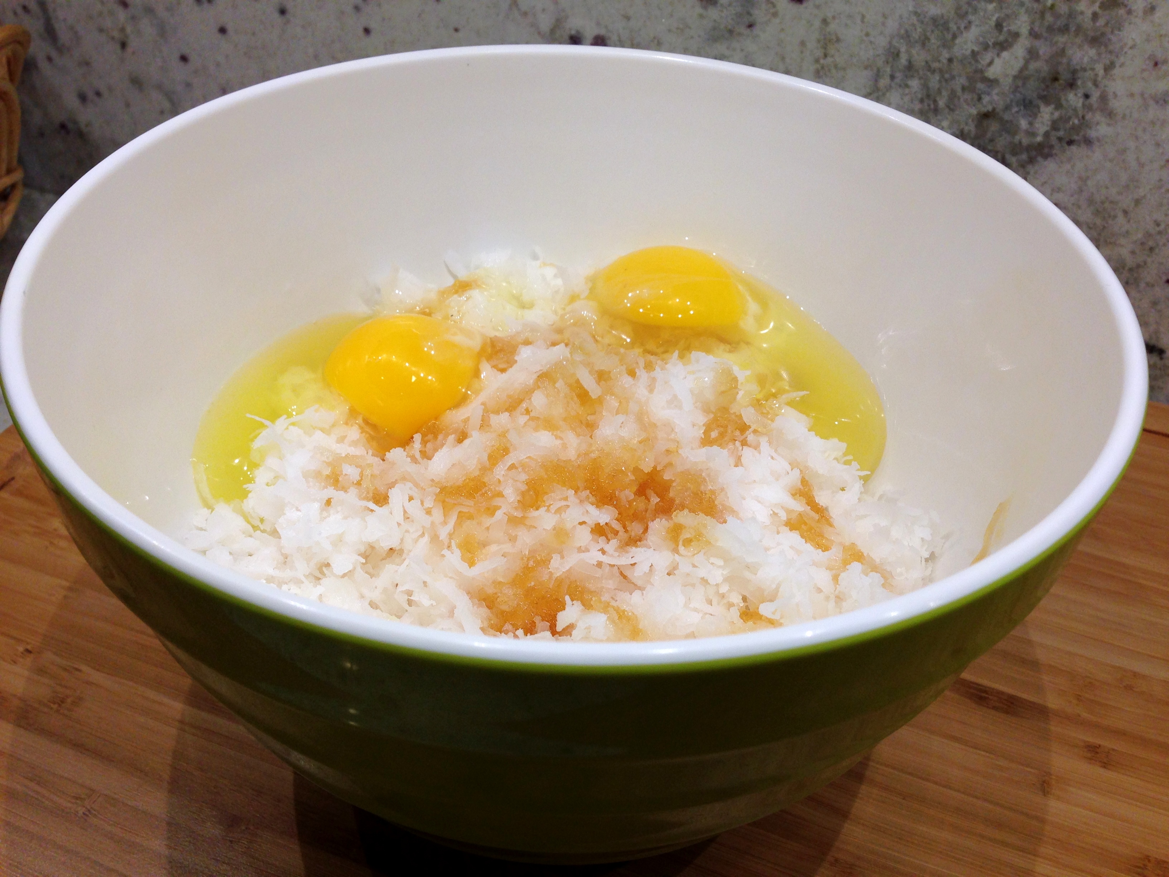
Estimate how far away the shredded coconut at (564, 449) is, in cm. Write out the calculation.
Edge pixels: (194, 472), (929, 515)
Actual size ≈ 14.9 cm
Size in pixels = √((929 - 194)² + (515 - 472)²) = 736 px
Focal length ≈ 1060 px
Distance from the camera = focal length × actual size / size in pixels = 1060 × 14.9 / 736 = 21.5 cm
